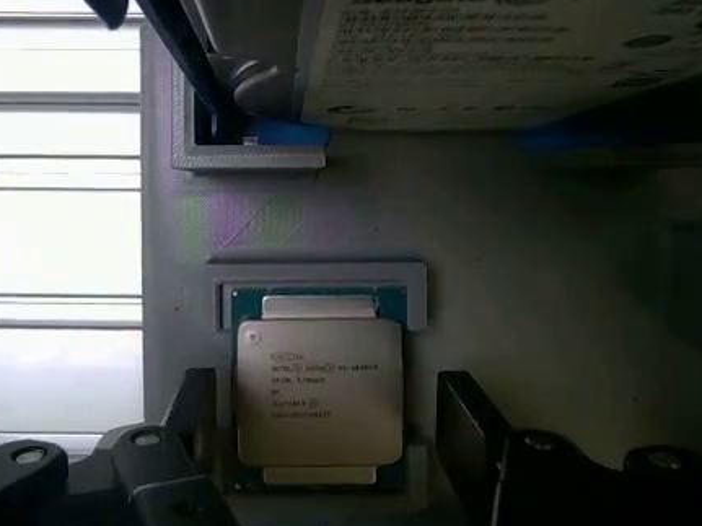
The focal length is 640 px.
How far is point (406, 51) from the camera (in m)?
0.079
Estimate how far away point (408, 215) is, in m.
0.173
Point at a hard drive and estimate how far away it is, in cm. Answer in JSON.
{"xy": [522, 41], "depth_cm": 7.5}
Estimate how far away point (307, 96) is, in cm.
11.1
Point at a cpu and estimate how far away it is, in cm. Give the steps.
Position in the image: (318, 391)
Endpoints: (317, 296), (320, 484)
Size in pixels = sqrt((320 - 317)^2 + (484 - 296)^2) = 188 px
True size ≈ 4.7 cm
Depth = focal length * true size / size in pixels = 640 * 4.7 / 188 = 16.0 cm
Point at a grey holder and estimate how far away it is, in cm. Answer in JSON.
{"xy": [416, 295], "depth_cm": 16.2}
